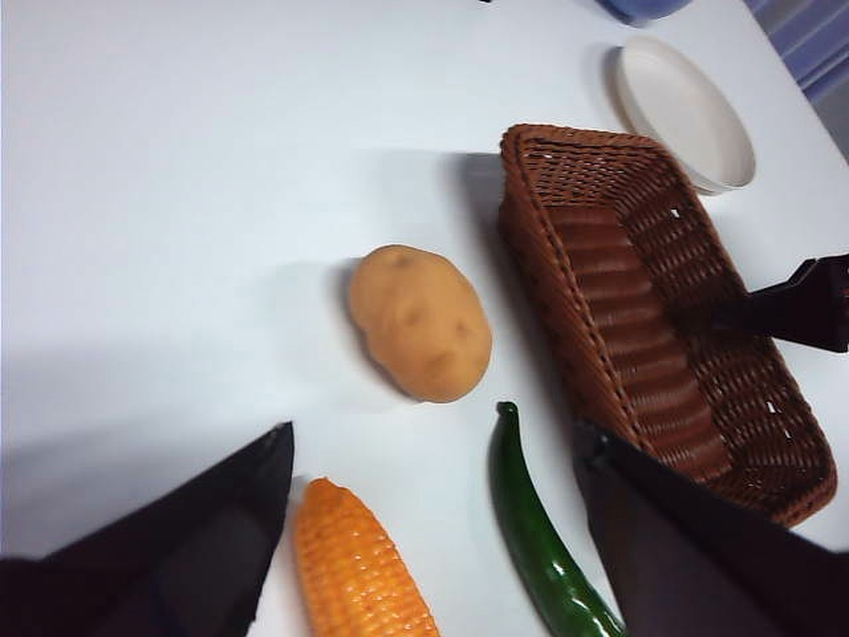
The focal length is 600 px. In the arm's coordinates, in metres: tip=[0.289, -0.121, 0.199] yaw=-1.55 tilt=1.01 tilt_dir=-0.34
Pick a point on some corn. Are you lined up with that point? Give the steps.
Corn: pixel (358, 566)
Going straight down, the gripper lands at: (239, 570)
Error right in the image ≈ 0.038 m
Error up in the image ≈ -0.003 m
Image right, in the arm's axes = (cos(yaw), sin(yaw)) = (cos(-1.55), sin(-1.55)) = (0.021, -1.000)
Image up, in the arm's axes = (-sin(yaw), cos(yaw)) = (1.000, 0.021)
Move = error right * image right + error up * image up = 0.038 * (0.021, -1.000) + (-0.003) * (1.000, 0.021) = (-0.002, -0.038) m
Goal = tip + move = (0.289, -0.121) + (-0.002, -0.038) = (0.287, -0.159) m
Length of the move = sqrt((-0.002)^2 + (-0.038)^2) = 0.038 m
Lined up (within 0.02 m)? 0.038 >= 0.02, so no
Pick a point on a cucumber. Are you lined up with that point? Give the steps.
Cucumber: pixel (537, 532)
Going straight down, the gripper lands at: (239, 570)
Error right in the image ≈ 0.145 m
Error up in the image ≈ 0.024 m
Image right, in the arm's axes = (cos(yaw), sin(yaw)) = (cos(-1.55), sin(-1.55)) = (0.021, -1.000)
Image up, in the arm's axes = (-sin(yaw), cos(yaw)) = (1.000, 0.021)
Move = error right * image right + error up * image up = 0.145 * (0.021, -1.000) + 0.024 * (1.000, 0.021) = (0.027, -0.144) m
Goal = tip + move = (0.289, -0.121) + (0.027, -0.144) = (0.316, -0.265) m
Length of the move = sqrt(0.027^2 + (-0.144)^2) = 0.147 m
Lined up (within 0.02 m)? 0.147 >= 0.02, so no
